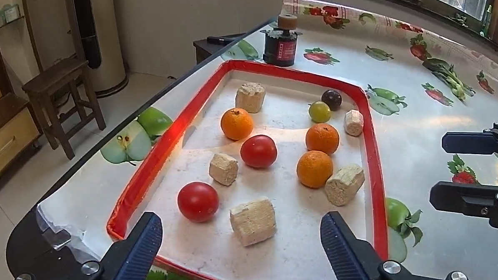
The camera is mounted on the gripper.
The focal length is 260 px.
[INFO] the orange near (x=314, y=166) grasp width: 3 cm.
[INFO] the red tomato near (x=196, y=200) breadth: 3 cm.
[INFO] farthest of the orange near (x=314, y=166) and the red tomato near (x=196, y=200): The orange.
